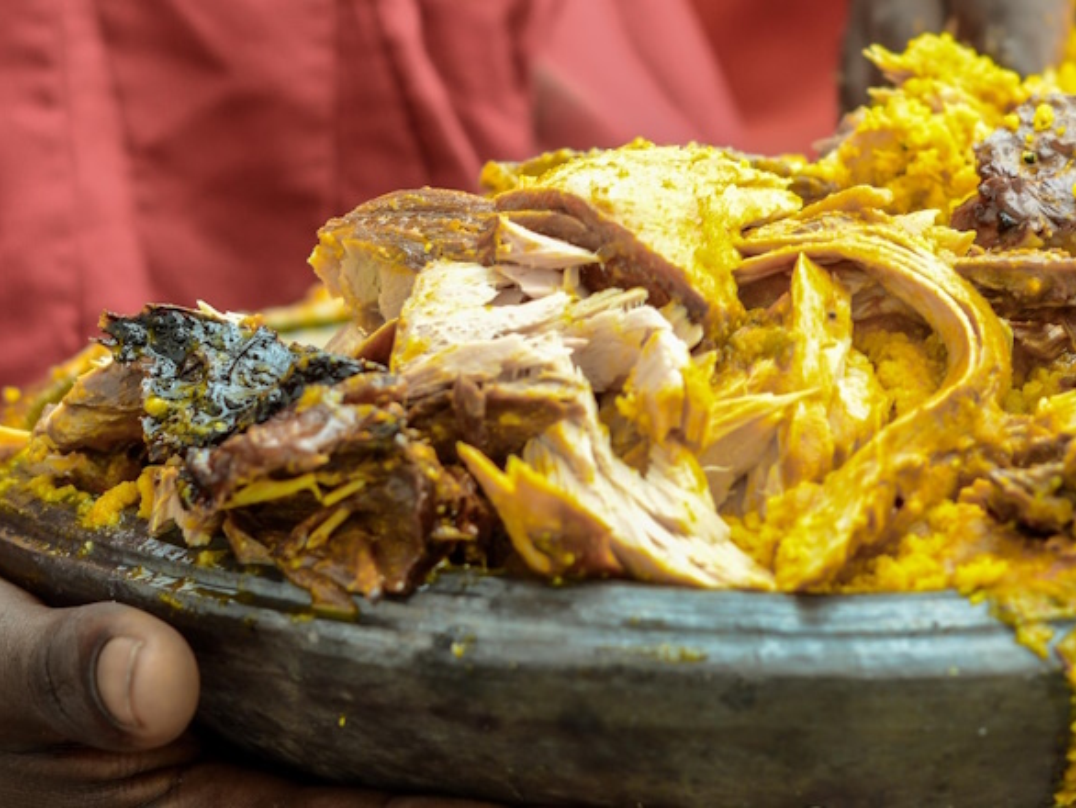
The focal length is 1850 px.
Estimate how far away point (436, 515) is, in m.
0.33
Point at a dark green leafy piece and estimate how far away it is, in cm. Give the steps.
Location: (213, 375)
Edges: (116, 360), (369, 368)
Span in pixels = √((369 - 116)² + (368 - 360)²) = 253 px
True span ≈ 4.8 cm
Distance from the camera = focal length × true span / span in pixels = 1850 × 4.8 / 253 = 35.1 cm
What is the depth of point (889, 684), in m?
0.32
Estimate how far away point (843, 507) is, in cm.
33.9
